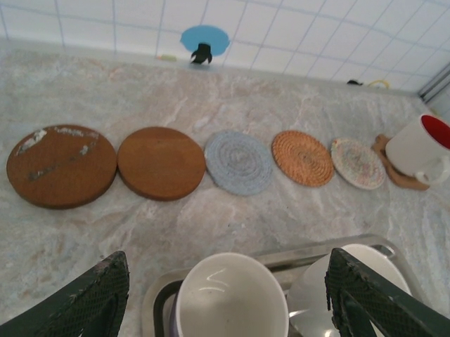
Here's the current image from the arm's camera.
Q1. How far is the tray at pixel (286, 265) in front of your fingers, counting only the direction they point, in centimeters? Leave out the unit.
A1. 16.8

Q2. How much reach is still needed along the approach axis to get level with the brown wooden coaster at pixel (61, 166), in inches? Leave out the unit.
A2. 7.9

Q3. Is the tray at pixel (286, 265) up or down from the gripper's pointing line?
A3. down

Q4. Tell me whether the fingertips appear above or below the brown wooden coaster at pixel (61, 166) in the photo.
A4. below

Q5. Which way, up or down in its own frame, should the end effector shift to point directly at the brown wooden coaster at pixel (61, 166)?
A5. down

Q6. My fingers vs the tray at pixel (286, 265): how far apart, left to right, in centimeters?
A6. 7.2 to the right

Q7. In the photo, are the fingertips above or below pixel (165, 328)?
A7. above

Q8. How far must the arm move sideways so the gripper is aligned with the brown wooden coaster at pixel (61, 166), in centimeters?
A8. 18.2 to the left

